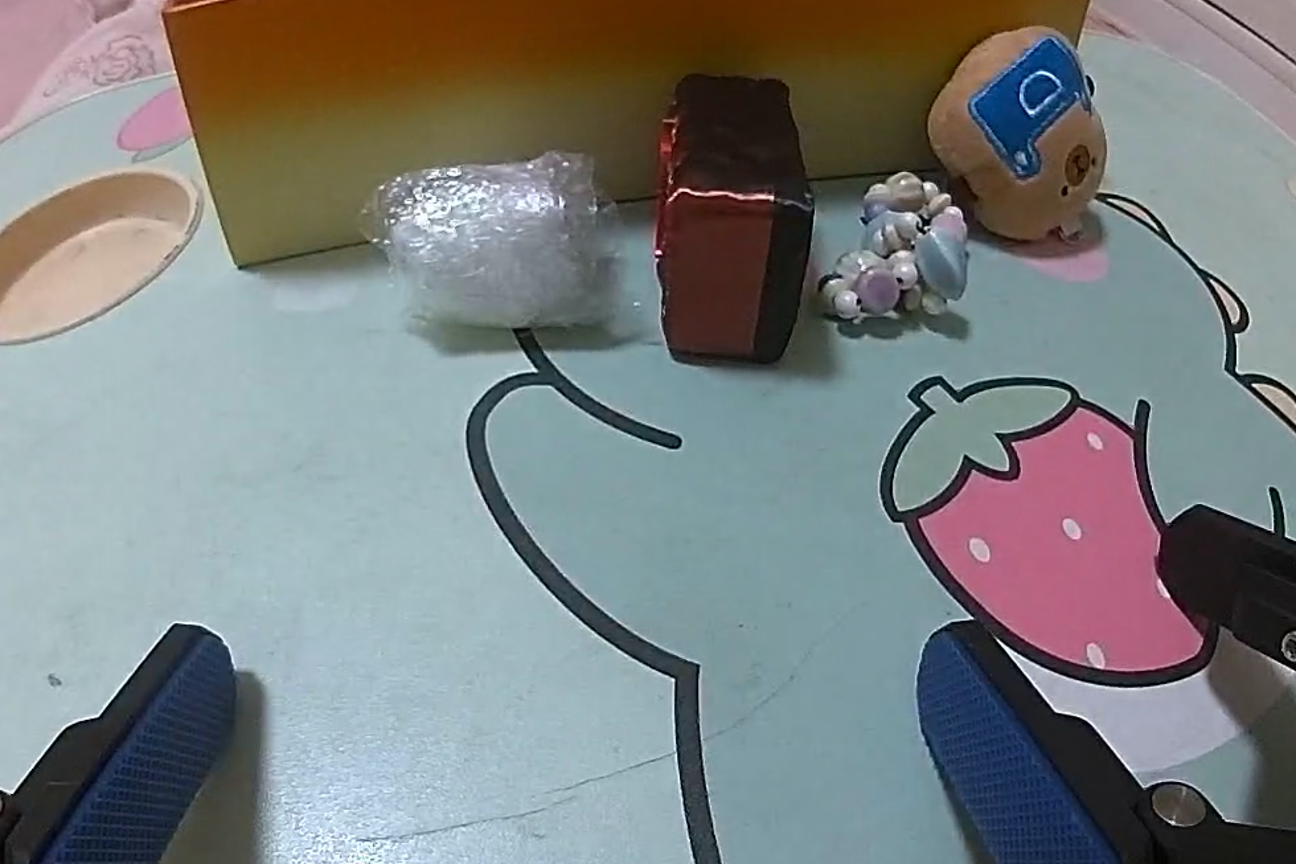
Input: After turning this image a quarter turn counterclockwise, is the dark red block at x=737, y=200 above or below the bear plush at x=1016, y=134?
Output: below
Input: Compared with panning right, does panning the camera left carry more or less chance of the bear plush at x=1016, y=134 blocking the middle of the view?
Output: less
